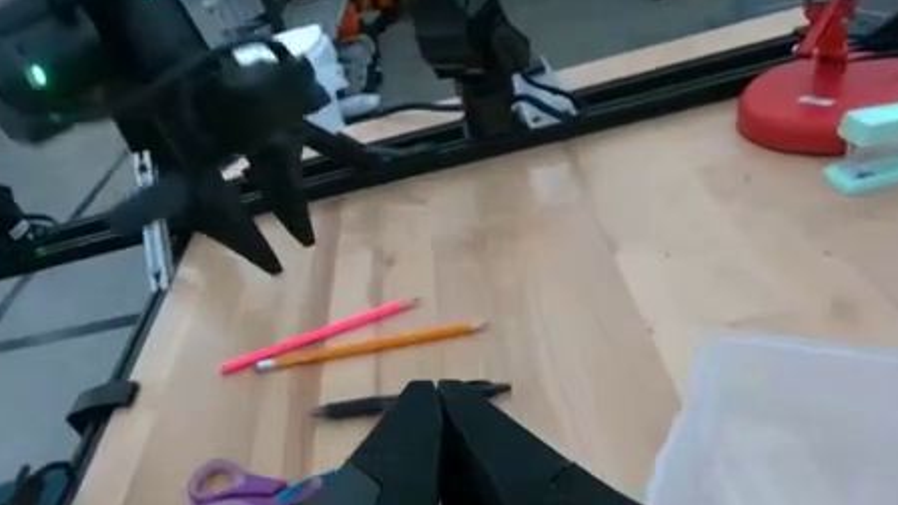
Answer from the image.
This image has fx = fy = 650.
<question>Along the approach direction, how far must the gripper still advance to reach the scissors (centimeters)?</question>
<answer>approx. 24.1 cm</answer>
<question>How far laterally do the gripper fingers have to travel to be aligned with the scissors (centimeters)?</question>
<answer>left: 8.1 cm</answer>
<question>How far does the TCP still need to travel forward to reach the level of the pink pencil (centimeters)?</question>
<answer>approx. 39.7 cm</answer>
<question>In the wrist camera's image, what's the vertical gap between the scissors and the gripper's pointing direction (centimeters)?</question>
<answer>down: 20.8 cm</answer>
